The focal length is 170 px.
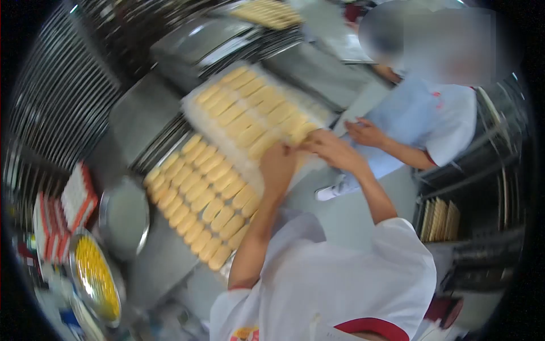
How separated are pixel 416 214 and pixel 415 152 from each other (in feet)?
3.968

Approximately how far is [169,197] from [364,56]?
1.128 meters

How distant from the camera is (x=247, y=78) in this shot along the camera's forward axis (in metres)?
0.504

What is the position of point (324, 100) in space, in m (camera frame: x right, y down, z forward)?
(0.239, -0.283, 0.672)

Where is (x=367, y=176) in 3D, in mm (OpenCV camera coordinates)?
(239, 22, 367)

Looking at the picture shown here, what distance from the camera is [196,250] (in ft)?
1.583

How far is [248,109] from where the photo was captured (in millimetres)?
466

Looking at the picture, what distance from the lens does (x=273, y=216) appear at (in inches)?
12.77

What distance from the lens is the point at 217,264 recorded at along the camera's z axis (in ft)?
1.540

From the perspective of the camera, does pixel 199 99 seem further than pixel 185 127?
No

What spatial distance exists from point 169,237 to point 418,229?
1825 mm

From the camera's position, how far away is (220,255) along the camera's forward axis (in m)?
0.487

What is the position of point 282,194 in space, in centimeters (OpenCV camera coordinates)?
(2.8, 5.1, 33.7)

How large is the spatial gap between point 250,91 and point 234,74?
0.092 meters

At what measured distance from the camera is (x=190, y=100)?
52.3cm

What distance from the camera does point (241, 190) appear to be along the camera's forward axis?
0.562 m

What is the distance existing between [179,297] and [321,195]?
143.4 cm

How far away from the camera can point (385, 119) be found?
0.581 m

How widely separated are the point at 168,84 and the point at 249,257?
754 mm

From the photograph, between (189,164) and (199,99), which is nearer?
(199,99)

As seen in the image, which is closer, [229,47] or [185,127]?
[229,47]
